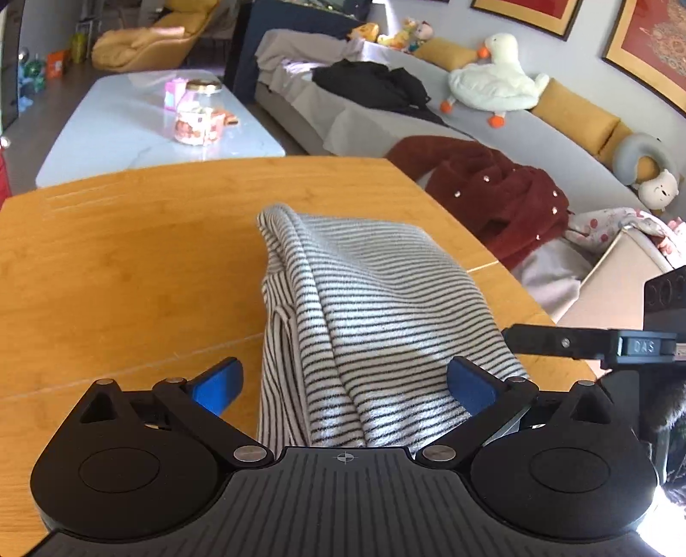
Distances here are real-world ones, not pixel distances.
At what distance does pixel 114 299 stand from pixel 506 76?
178.0cm

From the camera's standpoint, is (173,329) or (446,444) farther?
(173,329)

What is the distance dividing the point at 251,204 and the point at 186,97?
18.53 inches

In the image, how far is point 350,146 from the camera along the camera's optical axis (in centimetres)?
122.5

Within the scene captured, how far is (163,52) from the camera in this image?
1.393 m

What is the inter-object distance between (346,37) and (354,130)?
5.164ft

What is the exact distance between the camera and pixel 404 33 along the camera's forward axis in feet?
5.683

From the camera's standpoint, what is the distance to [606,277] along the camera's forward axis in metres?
0.559

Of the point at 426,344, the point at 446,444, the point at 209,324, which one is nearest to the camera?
the point at 446,444

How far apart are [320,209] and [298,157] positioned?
0.429ft

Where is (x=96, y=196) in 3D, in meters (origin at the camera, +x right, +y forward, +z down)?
(-0.265, 0.261, -0.095)

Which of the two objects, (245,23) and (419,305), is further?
(245,23)

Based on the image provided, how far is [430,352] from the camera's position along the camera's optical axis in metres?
0.141

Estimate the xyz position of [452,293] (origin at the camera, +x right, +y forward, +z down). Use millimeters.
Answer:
(61, 174, 5)

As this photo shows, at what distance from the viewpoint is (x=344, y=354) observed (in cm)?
12.4

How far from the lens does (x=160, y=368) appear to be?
0.577 ft

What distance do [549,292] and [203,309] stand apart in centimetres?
75.1

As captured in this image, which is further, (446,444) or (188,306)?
(188,306)

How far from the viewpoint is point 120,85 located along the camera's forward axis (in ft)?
2.908

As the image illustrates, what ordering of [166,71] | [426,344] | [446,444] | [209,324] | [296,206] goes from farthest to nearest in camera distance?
[166,71] > [296,206] > [209,324] > [426,344] > [446,444]

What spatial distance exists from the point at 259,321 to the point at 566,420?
20.1cm

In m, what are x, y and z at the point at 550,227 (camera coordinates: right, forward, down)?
(0.536, 0.698, -0.147)

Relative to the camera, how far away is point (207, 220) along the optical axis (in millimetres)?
284
